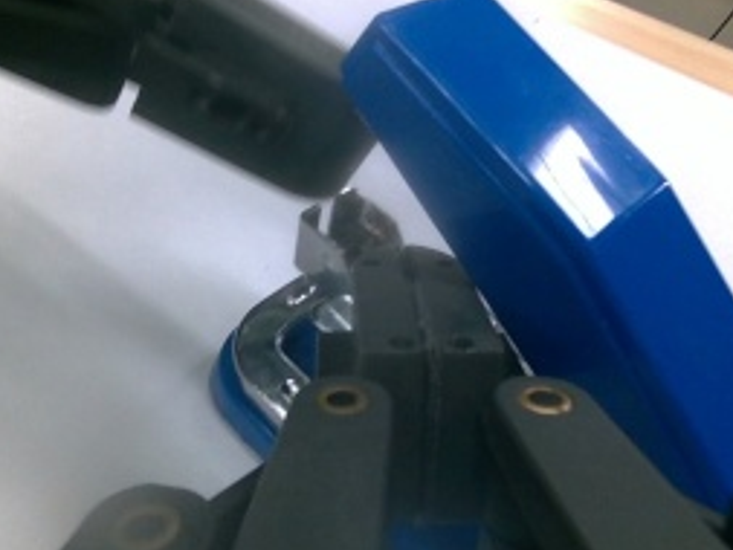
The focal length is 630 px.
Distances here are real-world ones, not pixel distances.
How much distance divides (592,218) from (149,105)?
0.07 metres

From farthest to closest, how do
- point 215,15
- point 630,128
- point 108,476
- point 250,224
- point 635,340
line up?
1. point 630,128
2. point 250,224
3. point 108,476
4. point 215,15
5. point 635,340

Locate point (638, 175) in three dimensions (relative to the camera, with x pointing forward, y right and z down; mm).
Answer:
(74, 32, -12)

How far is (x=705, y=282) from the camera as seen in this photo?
0.251 feet

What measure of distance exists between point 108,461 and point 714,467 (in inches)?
4.12

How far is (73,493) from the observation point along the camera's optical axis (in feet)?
0.39

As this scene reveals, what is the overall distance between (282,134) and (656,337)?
0.07 m

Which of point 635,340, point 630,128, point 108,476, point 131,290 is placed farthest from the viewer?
point 630,128

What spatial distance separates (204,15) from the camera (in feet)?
0.32

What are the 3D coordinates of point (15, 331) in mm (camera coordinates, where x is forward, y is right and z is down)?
(141, -80, 13)

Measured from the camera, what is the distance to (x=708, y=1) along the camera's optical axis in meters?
1.17

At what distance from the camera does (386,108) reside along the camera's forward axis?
0.08 metres

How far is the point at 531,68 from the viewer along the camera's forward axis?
77mm

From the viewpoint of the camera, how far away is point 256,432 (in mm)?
125

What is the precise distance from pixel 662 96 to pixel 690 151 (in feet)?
0.12

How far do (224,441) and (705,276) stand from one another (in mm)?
94

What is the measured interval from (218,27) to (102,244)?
0.275 ft

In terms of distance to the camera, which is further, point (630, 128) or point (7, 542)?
point (630, 128)

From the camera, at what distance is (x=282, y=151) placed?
0.11 metres

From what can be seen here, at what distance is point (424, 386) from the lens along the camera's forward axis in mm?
72

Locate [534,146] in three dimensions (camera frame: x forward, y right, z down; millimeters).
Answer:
(73, 19, -15)

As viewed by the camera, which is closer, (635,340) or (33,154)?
(635,340)

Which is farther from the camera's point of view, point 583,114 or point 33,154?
point 33,154
